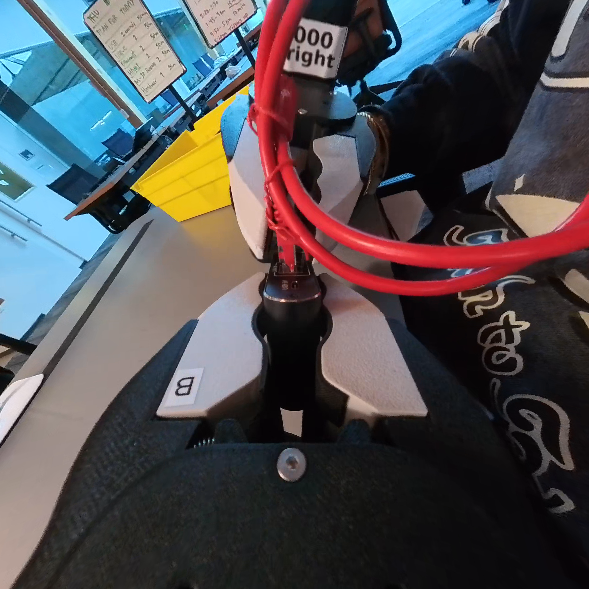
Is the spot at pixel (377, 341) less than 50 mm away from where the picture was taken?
no
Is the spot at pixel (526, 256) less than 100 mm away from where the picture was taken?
yes
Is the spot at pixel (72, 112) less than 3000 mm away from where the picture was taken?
no
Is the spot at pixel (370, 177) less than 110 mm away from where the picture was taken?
no
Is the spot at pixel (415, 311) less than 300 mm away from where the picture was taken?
yes
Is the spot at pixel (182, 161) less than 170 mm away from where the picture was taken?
no
